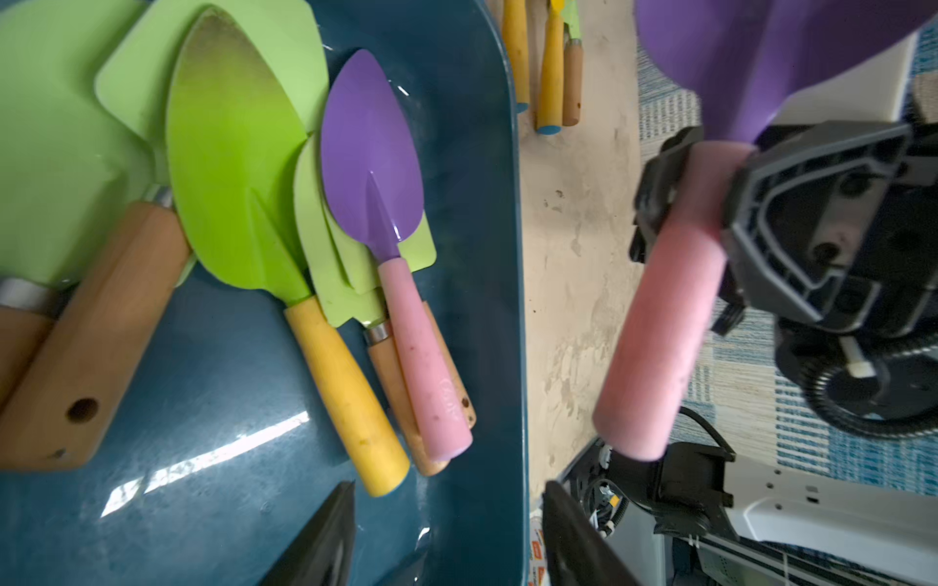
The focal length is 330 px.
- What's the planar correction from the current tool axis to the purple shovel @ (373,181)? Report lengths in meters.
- left: 0.046m, up: 0.053m
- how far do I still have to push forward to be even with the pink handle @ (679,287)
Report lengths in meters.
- 0.030m
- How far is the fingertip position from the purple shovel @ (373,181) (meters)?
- 0.144m
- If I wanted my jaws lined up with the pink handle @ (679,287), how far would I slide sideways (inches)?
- right: 2.8in
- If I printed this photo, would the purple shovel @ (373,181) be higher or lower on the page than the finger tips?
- higher
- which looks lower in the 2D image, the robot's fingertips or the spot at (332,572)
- the spot at (332,572)
